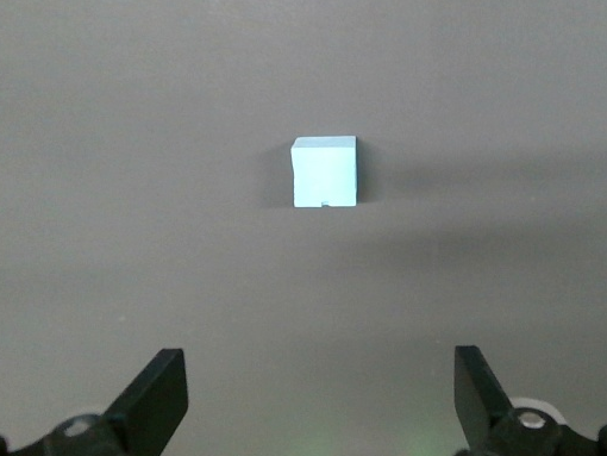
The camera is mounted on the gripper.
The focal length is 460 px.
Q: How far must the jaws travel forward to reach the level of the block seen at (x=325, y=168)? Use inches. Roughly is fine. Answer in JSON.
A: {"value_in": 11}
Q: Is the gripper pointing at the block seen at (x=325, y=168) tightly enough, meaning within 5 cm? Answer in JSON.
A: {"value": false}
